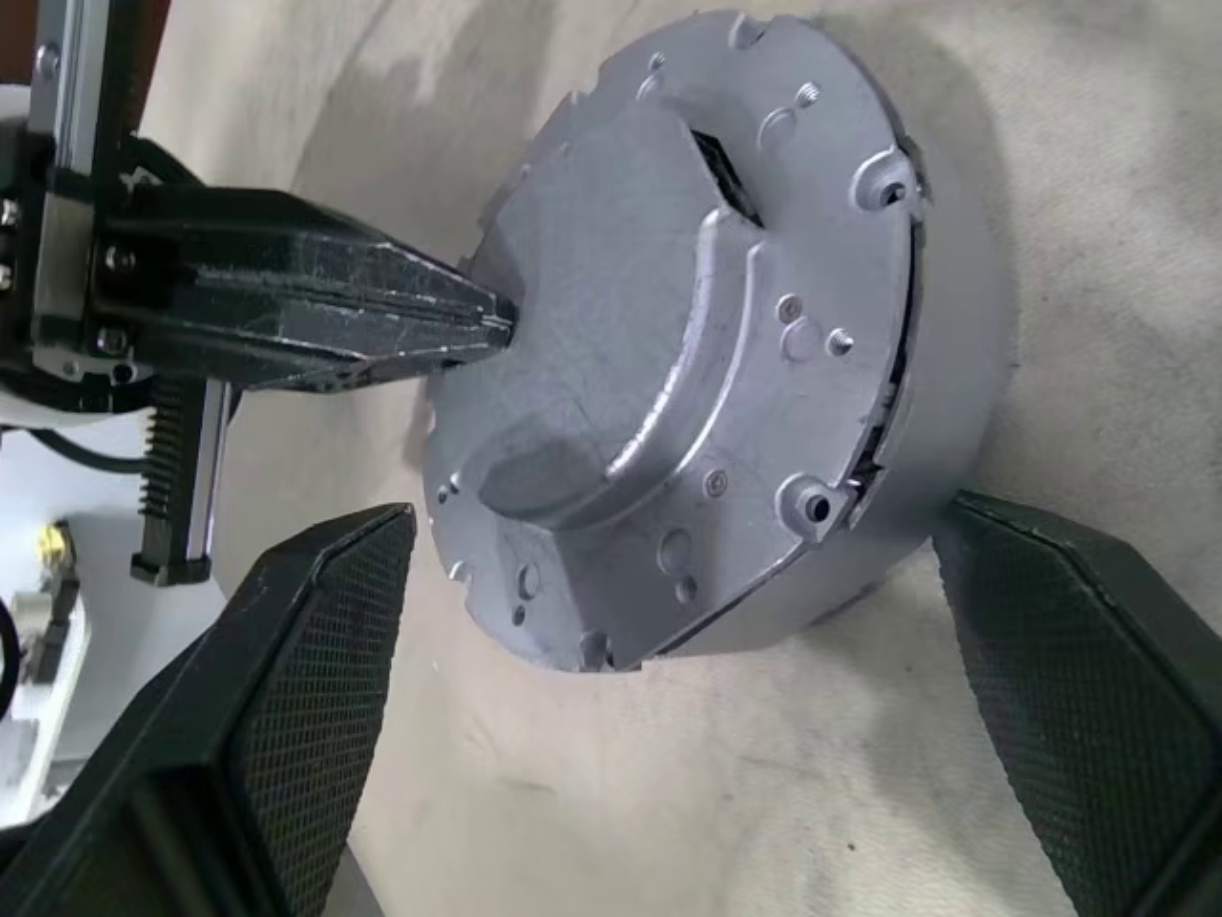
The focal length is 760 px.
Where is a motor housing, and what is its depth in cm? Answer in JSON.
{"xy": [898, 413], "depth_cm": 7.8}
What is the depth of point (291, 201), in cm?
11.7
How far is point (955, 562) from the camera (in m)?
0.09
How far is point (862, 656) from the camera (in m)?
0.11
